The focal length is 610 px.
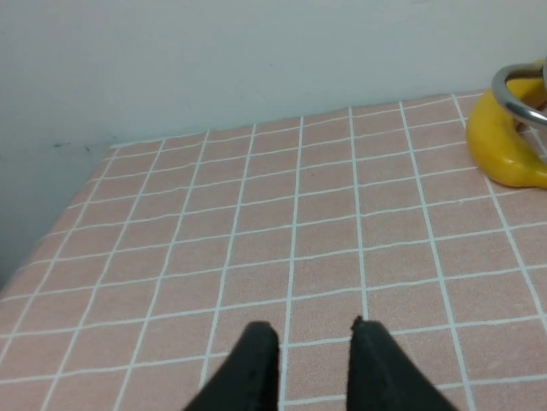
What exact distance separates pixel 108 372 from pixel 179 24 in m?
0.33

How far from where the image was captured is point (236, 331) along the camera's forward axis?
1.192ft

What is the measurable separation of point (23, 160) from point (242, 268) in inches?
14.64

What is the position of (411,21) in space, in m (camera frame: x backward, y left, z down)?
(-0.533, -0.122, -0.161)

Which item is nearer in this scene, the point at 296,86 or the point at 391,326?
the point at 391,326

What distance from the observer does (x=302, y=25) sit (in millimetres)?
546

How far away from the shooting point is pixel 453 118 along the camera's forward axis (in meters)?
0.52

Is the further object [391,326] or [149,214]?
[149,214]

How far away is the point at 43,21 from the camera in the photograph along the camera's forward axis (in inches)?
22.56

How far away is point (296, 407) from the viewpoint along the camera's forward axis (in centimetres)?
30.8

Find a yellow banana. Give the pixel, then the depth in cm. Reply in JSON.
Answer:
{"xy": [506, 154], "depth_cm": 40.9}

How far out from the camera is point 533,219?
385mm

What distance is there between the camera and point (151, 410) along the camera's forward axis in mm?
329

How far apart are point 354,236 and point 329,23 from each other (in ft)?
0.74

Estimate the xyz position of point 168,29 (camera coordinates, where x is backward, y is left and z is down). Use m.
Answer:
(-0.563, 0.095, -0.160)

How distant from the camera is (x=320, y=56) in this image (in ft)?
1.84

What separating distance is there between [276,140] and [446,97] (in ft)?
0.52

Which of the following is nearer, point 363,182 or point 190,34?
point 363,182
